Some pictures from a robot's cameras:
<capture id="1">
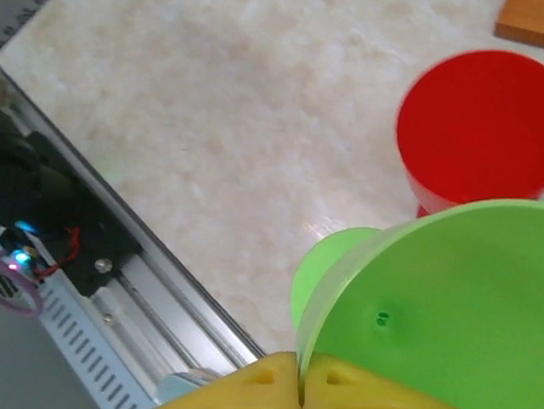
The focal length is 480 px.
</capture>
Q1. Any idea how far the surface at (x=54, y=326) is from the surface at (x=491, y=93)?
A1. Roughly 16.6 in

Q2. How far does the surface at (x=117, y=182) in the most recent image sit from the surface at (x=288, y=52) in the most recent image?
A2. Roughly 8.4 in

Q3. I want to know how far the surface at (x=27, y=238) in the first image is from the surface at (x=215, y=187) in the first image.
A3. Roughly 8.1 in

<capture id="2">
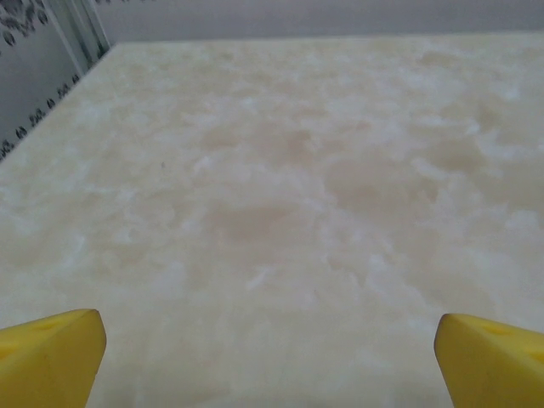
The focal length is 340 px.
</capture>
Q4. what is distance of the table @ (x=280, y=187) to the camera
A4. Roughly 8.8 in

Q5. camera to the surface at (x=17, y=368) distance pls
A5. Roughly 2.5 in

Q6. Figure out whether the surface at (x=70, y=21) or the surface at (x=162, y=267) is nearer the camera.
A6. The surface at (x=162, y=267)

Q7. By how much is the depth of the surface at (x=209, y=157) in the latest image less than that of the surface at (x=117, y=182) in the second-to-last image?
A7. 9.3 in

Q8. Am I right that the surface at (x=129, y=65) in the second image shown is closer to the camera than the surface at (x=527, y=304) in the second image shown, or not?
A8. No

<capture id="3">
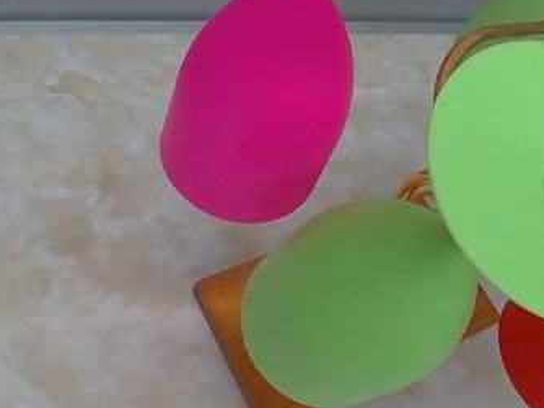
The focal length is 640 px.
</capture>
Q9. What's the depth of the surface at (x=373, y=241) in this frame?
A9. Roughly 8.8 in

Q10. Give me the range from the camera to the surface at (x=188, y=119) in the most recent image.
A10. Roughly 11.0 in

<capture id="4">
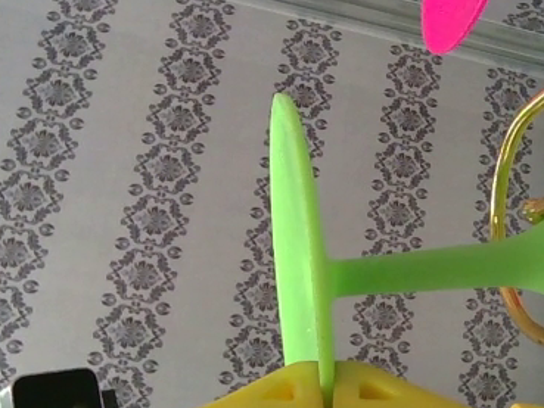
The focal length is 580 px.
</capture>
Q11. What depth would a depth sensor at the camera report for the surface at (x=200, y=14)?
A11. Roughly 27.4 in

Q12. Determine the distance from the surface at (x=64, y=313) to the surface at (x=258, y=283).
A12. Roughly 8.0 in

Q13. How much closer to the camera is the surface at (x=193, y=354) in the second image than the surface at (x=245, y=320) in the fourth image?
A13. 19.1 in

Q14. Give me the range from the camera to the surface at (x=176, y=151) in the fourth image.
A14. Roughly 26.1 in

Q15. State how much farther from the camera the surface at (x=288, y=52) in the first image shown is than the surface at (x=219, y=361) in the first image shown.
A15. Roughly 2.8 in

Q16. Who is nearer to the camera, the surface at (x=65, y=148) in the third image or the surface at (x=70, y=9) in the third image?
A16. The surface at (x=65, y=148) in the third image

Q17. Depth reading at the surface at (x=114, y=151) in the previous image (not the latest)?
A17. Roughly 20.4 in

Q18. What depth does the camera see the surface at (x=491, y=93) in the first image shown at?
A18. Roughly 9.6 in

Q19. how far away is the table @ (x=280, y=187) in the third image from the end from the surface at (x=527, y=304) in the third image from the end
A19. Roughly 5.7 in

